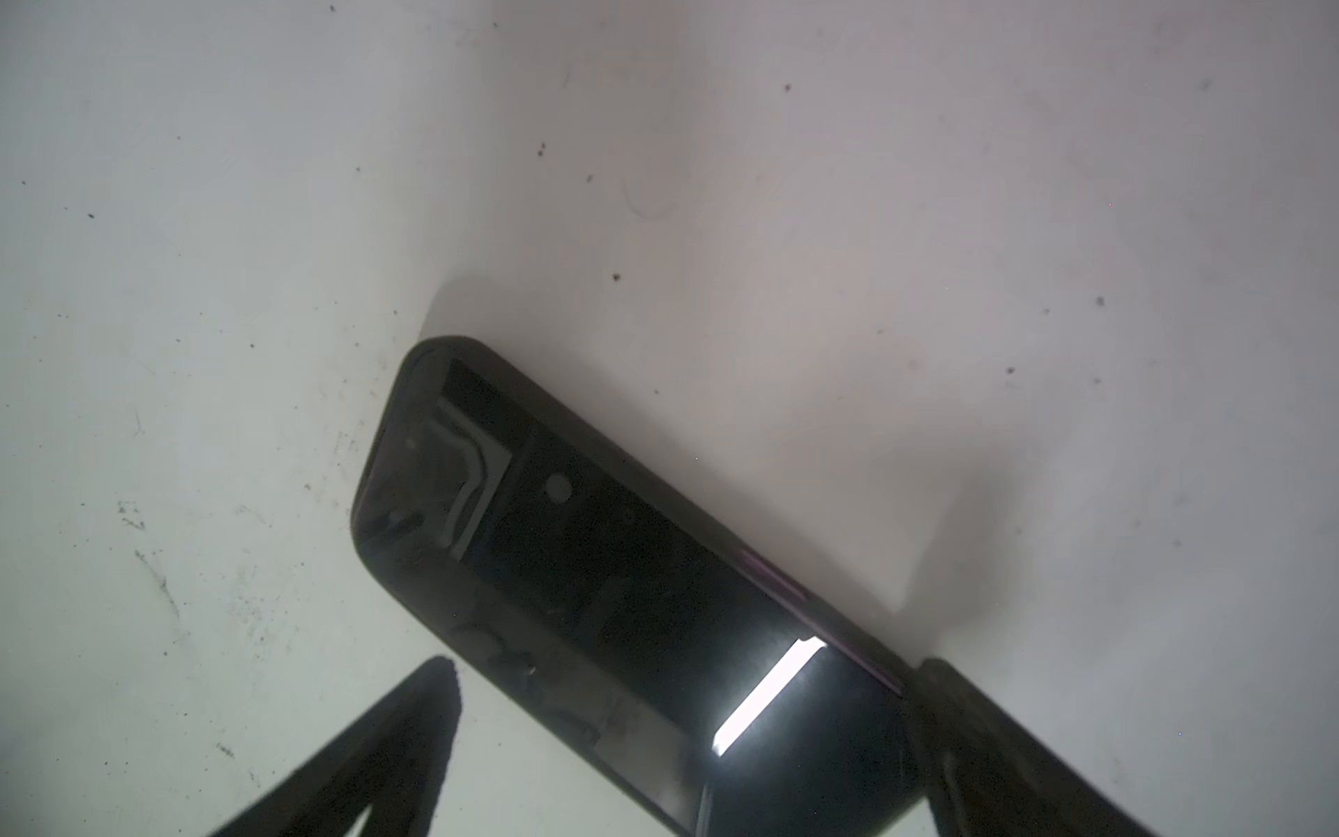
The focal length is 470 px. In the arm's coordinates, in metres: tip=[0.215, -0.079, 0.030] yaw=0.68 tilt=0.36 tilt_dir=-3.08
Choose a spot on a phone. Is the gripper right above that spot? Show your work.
Phone: at (694, 672)
Spot straight below the gripper: (694, 626)
Error right in the picture: about 0.000 m
Error up in the picture: about -0.013 m
Picture right, in the arm's axes = (cos(yaw), sin(yaw)) = (cos(0.68), sin(0.68)) = (0.778, 0.629)
Picture up, in the arm's axes = (-sin(yaw), cos(yaw)) = (-0.629, 0.778)
Move = error right * picture right + error up * picture up = 0.000 * (0.778, 0.629) + (-0.013) * (-0.629, 0.778) = (0.008, -0.010) m
Target = tip + move = (0.215, -0.079) + (0.008, -0.010) = (0.223, -0.089) m
Length of the move = sqrt(0.008^2 + (-0.010)^2) = 0.013 m
Lined up (within 0.02 m)? 0.013 < 0.02, so yes
